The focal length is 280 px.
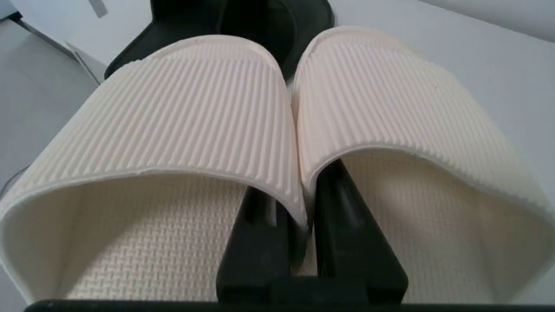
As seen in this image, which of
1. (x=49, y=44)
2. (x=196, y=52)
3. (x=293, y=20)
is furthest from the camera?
(x=49, y=44)

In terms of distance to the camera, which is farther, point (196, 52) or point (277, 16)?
point (277, 16)

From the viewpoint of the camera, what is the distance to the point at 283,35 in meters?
0.305

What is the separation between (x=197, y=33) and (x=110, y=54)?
0.351 ft

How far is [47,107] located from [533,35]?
5.831ft

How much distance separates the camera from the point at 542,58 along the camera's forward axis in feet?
1.169

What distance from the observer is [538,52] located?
35.9 centimetres

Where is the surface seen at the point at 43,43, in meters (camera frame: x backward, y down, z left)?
(-1.564, -0.621, 1.299)

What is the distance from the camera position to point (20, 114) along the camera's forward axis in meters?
1.370

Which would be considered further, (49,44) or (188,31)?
(49,44)

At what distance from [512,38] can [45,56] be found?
1.980m

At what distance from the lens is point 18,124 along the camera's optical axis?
1346 mm

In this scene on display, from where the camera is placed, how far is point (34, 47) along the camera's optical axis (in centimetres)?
155.5

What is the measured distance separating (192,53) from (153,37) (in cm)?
21.2

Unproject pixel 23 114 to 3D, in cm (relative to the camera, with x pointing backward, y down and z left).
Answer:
(-136.8, -19.5, 123.4)

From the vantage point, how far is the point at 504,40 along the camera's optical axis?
14.58 inches

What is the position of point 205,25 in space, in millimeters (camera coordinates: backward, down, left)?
(-338, -155, 85)

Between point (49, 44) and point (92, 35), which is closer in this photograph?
point (92, 35)

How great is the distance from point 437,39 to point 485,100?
4.42 inches

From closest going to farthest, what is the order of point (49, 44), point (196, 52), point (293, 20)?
point (196, 52) → point (293, 20) → point (49, 44)

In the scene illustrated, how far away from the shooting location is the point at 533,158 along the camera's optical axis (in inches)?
11.22

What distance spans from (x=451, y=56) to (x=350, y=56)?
30.5cm

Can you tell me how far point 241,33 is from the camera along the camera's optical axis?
1.062ft
